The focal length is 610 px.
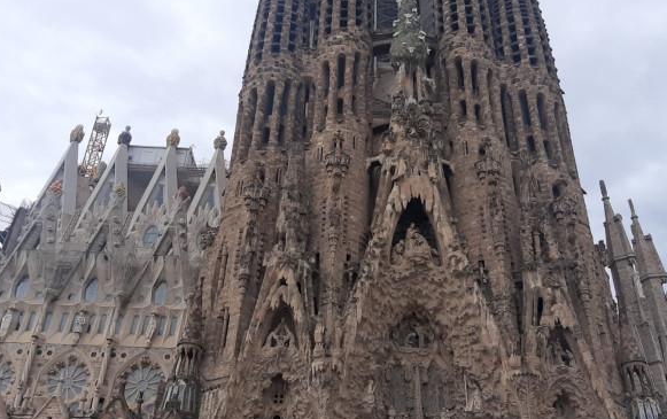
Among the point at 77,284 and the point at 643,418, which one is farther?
the point at 77,284

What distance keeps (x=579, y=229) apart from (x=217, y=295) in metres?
14.2

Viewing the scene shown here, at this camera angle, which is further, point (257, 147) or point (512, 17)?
point (512, 17)

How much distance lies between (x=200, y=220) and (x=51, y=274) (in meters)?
7.74

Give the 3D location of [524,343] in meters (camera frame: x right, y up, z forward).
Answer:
(6.24, -4.40, 19.86)

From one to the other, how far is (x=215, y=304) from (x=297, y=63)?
13.0 m

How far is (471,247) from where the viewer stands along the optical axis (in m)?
23.0

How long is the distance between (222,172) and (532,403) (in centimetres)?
2516

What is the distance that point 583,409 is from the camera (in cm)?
1906

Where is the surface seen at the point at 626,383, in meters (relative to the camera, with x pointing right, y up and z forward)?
(10.11, -6.03, 20.83)

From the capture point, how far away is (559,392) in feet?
63.1

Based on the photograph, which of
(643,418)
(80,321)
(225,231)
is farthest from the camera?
(80,321)

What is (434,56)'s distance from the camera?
3102cm

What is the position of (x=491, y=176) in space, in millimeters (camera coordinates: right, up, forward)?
(6238, 1311, 23913)

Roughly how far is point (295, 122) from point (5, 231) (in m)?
23.6

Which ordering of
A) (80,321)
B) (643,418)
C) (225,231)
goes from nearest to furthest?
(643,418) → (225,231) → (80,321)

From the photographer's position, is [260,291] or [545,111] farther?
[545,111]

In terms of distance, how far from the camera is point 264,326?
20.2m

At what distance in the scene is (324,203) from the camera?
23601 mm

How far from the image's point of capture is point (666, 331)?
102 ft

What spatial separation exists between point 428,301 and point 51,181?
30.8 m

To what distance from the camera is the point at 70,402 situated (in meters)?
26.4

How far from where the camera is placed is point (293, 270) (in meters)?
20.7
